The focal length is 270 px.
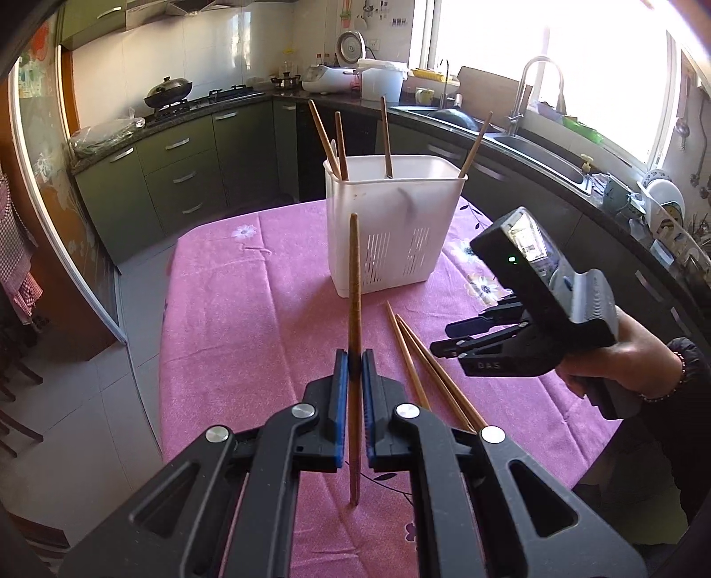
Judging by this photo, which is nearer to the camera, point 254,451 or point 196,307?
point 254,451

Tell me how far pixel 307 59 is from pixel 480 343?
215.6 centimetres

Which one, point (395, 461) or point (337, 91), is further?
point (337, 91)

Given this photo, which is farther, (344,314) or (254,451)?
(344,314)

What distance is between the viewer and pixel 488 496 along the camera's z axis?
1.86 inches

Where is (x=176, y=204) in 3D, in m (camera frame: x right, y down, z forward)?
(-1.069, -0.526, 1.343)

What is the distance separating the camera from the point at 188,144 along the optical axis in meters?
1.165

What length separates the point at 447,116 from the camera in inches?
34.58

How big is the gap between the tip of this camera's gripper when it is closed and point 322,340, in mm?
168

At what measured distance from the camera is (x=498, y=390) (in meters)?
0.258

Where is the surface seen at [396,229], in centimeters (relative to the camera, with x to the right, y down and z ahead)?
(4.5, -6.3, 27.3)

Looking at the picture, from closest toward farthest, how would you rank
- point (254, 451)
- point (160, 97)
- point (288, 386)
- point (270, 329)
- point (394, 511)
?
point (254, 451), point (394, 511), point (288, 386), point (270, 329), point (160, 97)

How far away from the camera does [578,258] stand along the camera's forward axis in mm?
589

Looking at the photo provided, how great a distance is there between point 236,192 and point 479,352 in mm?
1799

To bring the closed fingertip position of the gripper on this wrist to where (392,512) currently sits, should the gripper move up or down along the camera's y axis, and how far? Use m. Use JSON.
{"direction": "down", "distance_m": 0.155}

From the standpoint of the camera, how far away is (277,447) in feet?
0.203

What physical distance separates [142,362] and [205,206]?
103.0 centimetres

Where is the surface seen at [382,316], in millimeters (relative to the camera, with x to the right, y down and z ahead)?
(35, 29, 321)

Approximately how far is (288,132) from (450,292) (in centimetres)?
148.9

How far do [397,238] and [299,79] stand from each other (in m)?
1.934

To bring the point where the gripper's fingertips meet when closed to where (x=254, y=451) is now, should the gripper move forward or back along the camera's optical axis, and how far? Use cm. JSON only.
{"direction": "back", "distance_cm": 6.7}

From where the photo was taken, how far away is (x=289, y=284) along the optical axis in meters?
0.347

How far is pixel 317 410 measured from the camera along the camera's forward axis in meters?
0.078

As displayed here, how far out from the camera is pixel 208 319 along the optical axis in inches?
11.84

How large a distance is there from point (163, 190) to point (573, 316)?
69.02 inches

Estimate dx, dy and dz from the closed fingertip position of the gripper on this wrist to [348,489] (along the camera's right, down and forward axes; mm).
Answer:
(-4, 135, 60)

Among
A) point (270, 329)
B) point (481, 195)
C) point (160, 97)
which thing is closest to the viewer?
point (270, 329)
